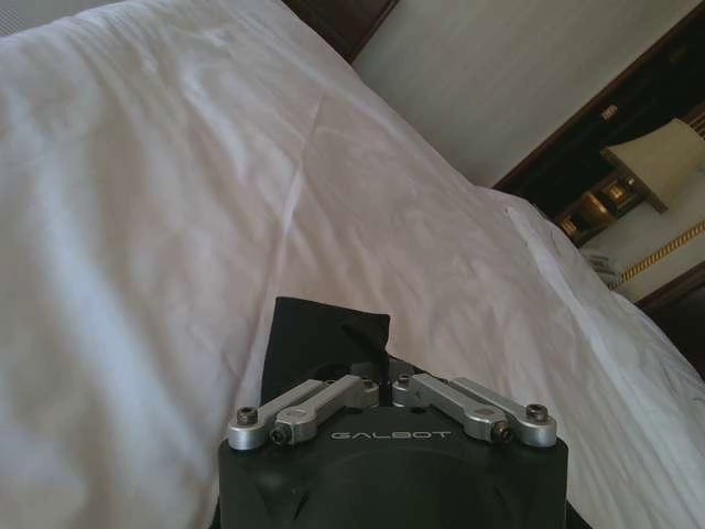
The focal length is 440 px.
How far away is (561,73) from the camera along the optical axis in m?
3.038

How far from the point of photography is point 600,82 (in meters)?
3.073

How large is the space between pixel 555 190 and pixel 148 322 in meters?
3.608

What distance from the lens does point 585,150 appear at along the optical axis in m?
3.248

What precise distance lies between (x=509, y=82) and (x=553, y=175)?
2.682 feet

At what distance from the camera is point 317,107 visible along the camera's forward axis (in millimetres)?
752

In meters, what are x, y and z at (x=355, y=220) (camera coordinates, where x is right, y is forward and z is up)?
(0.002, 0.567, 0.064)

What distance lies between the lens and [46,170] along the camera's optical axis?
0.294 meters

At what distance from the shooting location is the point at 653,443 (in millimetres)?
799

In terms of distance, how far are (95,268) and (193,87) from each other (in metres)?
0.351

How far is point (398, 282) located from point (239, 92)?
338 millimetres

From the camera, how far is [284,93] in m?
0.692

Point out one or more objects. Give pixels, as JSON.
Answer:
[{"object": "black fabric", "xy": [321, 336]}]

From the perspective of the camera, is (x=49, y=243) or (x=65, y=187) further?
(x=65, y=187)

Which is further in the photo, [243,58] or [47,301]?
[243,58]

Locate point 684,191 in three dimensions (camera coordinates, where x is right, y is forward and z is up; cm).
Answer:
(164.6, 214.2, 39.5)

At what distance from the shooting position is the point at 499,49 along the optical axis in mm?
2940

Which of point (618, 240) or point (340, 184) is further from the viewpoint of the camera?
point (618, 240)
